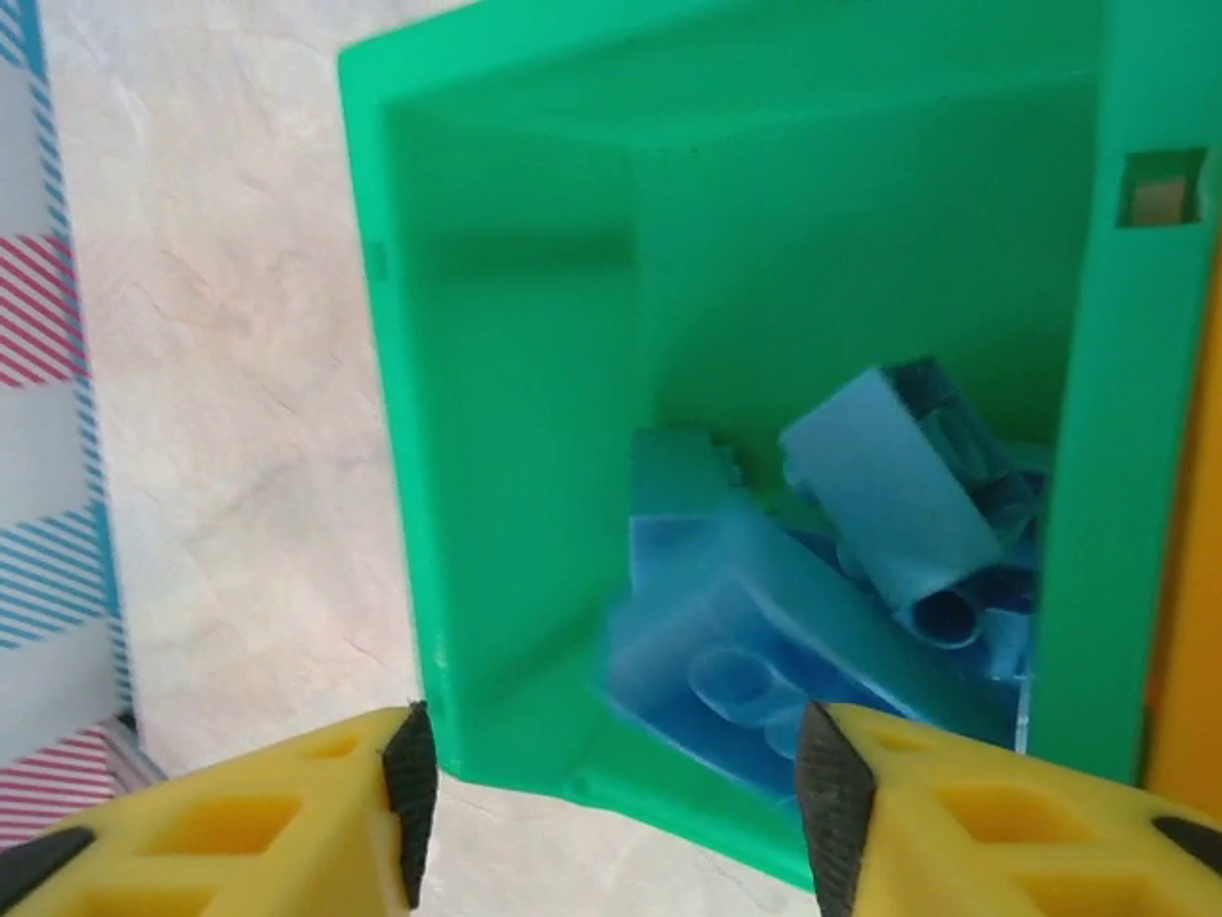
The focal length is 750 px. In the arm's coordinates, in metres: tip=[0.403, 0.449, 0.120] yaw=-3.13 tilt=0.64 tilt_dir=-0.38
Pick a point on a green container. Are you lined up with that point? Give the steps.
Green container: at (499, 381)
Where the gripper would land if it went straight down: (723, 648)
Gap right in the image ≈ -0.061 m
Gap up in the image ≈ 0.037 m
Image right, in the arm's axes = (cos(yaw), sin(yaw)) = (cos(-3.13), sin(-3.13)) = (-1.000, -0.012)
Image up, in the arm's axes = (-sin(yaw), cos(yaw)) = (0.012, -1.000)
Move = gap right × image right + gap up × image up = -0.061 × (-1.000, -0.012) + 0.037 × (0.012, -1.000) = (0.061, -0.036) m
New position = tip + move = (0.403, 0.449) + (0.061, -0.036) = (0.464, 0.413) m
Length of the move = √(0.061² + (-0.036)²) = 0.071 m
Lined up (within 0.02 m)? 0.071 ≥ 0.02, so no
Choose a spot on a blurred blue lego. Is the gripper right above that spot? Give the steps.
Blurred blue lego: at (764, 652)
Where the gripper would land if it went straight down: (723, 648)
Gap right in the image ≈ 0.007 m
Gap up in the image ≈ 0.001 m
Image right, in the arm's axes = (cos(yaw), sin(yaw)) = (cos(-3.13), sin(-3.13)) = (-1.000, -0.012)
Image up, in the arm's axes = (-sin(yaw), cos(yaw)) = (0.012, -1.000)
Move = gap right × image right + gap up × image up = 0.007 × (-1.000, -0.012) + 0.001 × (0.012, -1.000) = (-0.007, -0.001) m
New position = tip + move = (0.403, 0.449) + (-0.007, -0.001) = (0.396, 0.448) m
Length of the move = √((-0.007)² + (-0.001)²) = 0.007 m
Lined up (within 0.02 m)? 0.007 < 0.02, so yes
